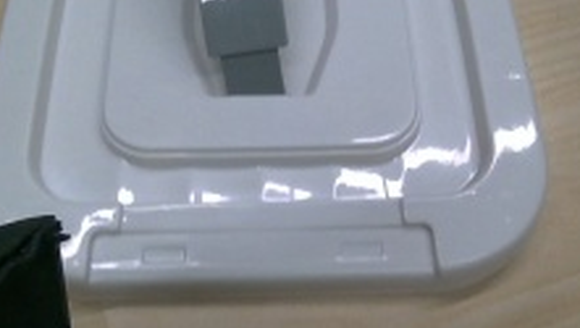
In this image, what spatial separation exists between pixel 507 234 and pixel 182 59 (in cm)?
11.2

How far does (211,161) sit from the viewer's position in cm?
16.6

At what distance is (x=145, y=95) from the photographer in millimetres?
176

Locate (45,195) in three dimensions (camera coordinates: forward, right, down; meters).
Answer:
(0.159, -0.068, 0.009)

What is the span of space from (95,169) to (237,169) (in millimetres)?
41

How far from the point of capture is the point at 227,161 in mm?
167

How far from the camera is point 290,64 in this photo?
0.610ft

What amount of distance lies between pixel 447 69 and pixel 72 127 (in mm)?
119

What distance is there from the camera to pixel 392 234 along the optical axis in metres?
0.156

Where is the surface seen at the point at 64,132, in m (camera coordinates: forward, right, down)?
(0.172, -0.068, -0.009)

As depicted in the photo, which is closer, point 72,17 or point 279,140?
point 279,140

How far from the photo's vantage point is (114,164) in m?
0.168

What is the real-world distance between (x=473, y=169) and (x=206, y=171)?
0.258ft

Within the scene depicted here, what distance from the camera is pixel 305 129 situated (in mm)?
170

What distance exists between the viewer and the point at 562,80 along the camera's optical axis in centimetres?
19.6

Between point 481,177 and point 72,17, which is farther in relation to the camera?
point 72,17

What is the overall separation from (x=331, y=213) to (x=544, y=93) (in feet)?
0.295

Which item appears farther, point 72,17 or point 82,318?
point 72,17

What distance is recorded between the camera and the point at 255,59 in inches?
6.73

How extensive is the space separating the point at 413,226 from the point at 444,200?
1.2 cm

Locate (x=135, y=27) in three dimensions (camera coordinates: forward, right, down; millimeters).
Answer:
(191, -51, -45)
